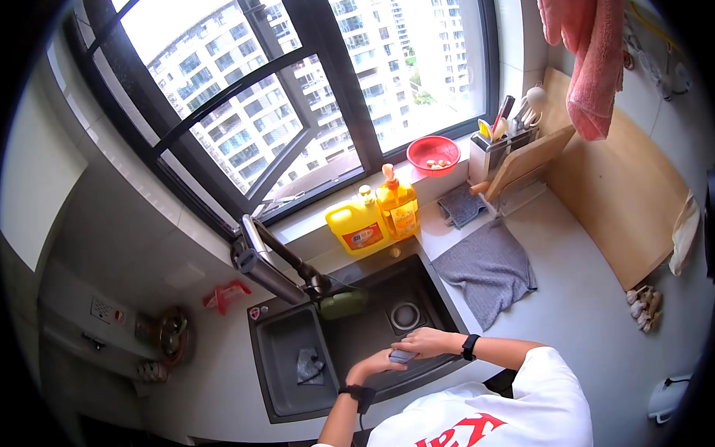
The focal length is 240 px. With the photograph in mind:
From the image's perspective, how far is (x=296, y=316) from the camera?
0.746 meters

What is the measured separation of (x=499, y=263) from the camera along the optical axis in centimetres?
61.3

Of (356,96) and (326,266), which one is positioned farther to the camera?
(326,266)

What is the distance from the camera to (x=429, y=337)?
473mm

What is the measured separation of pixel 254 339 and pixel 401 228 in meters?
0.634

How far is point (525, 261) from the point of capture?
576 mm

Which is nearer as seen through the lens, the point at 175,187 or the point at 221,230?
the point at 175,187

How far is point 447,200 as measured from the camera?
77.0 cm

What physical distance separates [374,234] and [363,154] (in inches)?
9.59

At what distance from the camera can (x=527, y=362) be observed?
276 millimetres

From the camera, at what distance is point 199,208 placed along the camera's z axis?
2.112ft

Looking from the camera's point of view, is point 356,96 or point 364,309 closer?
point 356,96

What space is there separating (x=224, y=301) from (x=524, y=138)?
48.86 inches

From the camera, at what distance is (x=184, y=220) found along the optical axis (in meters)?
0.572

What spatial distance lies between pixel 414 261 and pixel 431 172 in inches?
12.31

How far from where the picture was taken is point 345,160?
3.228 ft

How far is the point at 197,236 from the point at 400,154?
70.1 centimetres

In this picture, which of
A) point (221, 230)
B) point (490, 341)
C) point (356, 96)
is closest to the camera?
point (490, 341)

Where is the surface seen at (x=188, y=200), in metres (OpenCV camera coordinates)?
(-0.528, -0.073, 0.606)

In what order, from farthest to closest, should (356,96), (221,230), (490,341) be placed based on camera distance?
1. (221,230)
2. (356,96)
3. (490,341)

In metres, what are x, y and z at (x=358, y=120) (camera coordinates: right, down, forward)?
(0.003, -0.279, 0.603)

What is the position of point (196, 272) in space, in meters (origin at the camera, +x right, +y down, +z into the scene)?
(-0.568, 0.170, 0.687)

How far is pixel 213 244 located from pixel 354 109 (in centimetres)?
60.3
